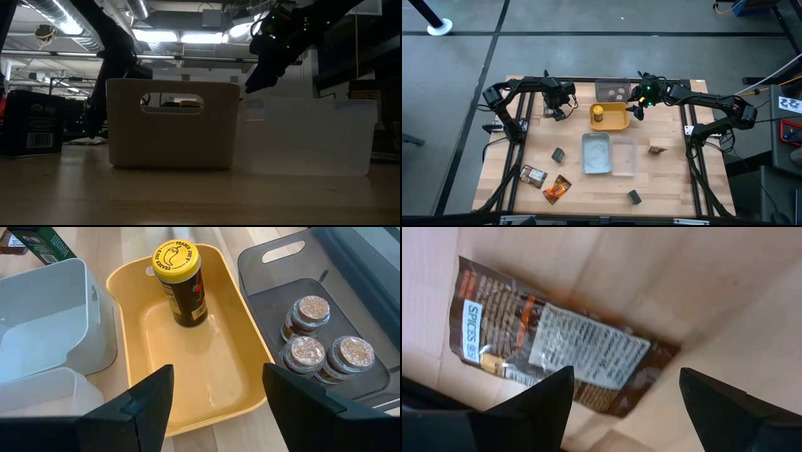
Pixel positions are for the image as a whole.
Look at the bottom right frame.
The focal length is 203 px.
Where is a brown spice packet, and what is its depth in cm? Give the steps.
Position in the image: (552, 349)
Edge pixels: (451, 305), (652, 384)
Apparent size = sqrt((652 - 451)**2 + (384 - 305)**2) = 216 px
Real size ~ 14.0 cm
Depth = focal length * real size / apparent size = 203 * 14.0 / 216 = 13.2 cm
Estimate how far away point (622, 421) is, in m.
0.16
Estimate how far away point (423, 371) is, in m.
0.17
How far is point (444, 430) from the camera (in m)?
0.04
